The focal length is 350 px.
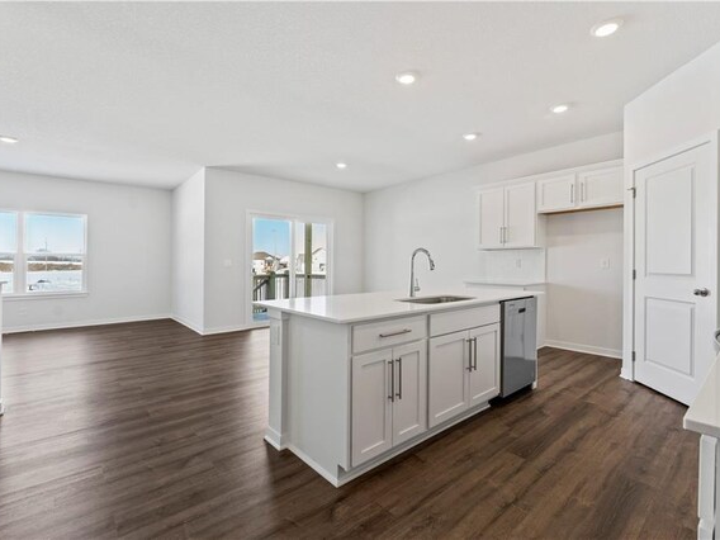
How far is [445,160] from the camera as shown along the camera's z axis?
5310 millimetres

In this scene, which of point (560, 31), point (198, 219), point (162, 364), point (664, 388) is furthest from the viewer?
point (198, 219)

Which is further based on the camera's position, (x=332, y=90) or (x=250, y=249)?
(x=250, y=249)

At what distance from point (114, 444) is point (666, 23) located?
178 inches

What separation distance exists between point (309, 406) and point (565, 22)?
2.87 m

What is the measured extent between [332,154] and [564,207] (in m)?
3.13

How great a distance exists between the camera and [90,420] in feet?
8.76

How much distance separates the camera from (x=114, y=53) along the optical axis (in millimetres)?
2601

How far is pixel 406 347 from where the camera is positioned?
210 centimetres

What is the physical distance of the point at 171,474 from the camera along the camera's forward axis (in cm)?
198

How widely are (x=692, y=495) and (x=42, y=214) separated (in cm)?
880

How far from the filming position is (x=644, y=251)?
3223 millimetres

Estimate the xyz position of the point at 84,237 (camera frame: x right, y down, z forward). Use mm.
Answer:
(-5050, -594, 6621)

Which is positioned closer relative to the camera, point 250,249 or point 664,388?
point 664,388

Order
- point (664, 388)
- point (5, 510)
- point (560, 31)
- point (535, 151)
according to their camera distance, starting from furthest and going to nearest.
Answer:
1. point (535, 151)
2. point (664, 388)
3. point (560, 31)
4. point (5, 510)

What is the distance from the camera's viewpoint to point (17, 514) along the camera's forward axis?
1.69 meters

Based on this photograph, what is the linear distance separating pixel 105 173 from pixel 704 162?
25.5ft

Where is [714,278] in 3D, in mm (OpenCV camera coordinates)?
(2648, 61, 2533)

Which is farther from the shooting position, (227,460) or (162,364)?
(162,364)

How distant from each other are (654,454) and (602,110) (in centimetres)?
316

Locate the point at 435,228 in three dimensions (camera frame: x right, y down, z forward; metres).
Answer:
(1.35, -0.74, 6.22)

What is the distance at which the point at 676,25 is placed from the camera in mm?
2264

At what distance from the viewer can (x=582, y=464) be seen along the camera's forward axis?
201 cm
